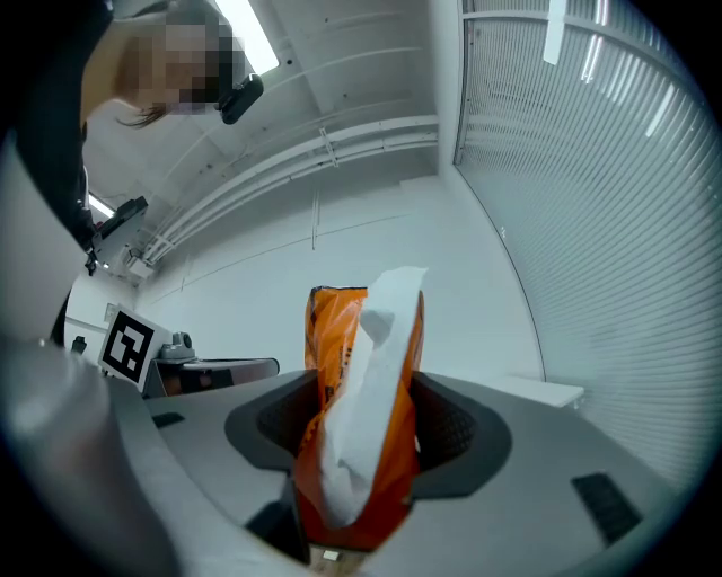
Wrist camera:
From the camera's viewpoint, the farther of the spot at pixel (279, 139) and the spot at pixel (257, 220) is the spot at pixel (257, 220).
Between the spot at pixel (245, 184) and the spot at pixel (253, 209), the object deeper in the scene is the spot at pixel (253, 209).
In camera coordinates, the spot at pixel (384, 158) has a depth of 1.78 metres.
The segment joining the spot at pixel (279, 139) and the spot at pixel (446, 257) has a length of 1.95 metres.
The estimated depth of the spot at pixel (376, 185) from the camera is 1.63 metres.
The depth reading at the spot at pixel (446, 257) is 1.19 metres.
